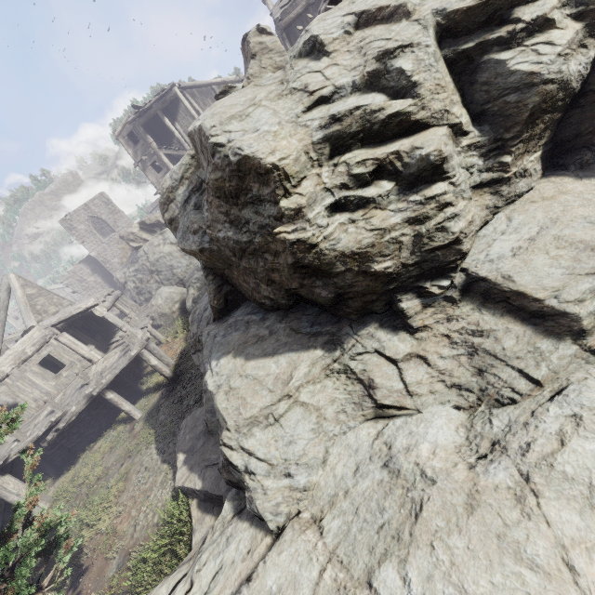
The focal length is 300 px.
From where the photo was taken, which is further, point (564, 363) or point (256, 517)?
point (256, 517)

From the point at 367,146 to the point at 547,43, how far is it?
91.6 inches

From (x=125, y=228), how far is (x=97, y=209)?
135 inches

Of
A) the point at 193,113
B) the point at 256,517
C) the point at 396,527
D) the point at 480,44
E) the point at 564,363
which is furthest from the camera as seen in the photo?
the point at 193,113

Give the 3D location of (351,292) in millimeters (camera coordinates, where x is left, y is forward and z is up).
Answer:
(-837, 4578, 79)

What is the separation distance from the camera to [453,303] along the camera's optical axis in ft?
14.5

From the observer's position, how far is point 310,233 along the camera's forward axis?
3990mm

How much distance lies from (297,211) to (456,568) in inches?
163

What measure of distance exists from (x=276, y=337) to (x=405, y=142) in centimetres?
374

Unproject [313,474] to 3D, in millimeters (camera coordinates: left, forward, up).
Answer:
(-240, 4383, -2609)

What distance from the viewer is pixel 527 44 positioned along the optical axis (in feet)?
12.0

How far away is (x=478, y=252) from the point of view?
4348mm

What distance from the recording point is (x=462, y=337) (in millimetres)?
4273

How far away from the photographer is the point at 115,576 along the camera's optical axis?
7309 mm

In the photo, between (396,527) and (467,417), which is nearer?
(396,527)

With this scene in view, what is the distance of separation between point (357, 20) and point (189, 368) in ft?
46.0

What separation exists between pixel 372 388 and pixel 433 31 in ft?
16.1

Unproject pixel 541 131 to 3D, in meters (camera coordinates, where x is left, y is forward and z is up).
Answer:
(-3.47, 4.23, 2.36)

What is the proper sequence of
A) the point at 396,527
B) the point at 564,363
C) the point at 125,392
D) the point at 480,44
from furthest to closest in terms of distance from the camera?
the point at 125,392 > the point at 480,44 > the point at 564,363 > the point at 396,527

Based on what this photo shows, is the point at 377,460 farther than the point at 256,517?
No

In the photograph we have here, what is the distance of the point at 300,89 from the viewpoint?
14.0 ft

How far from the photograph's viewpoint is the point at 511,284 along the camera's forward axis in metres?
3.95

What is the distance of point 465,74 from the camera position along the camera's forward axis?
4004 mm
